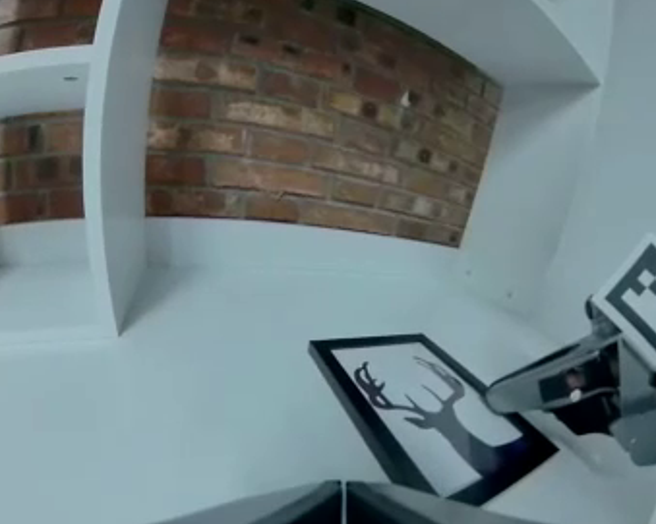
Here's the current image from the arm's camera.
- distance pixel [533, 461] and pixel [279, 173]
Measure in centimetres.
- 59.1 cm
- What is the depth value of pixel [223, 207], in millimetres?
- 560 mm
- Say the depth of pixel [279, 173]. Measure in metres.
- 0.583 m
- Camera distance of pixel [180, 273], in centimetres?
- 43.3 cm
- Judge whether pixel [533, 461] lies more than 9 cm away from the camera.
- yes
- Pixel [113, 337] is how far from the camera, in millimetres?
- 247 mm
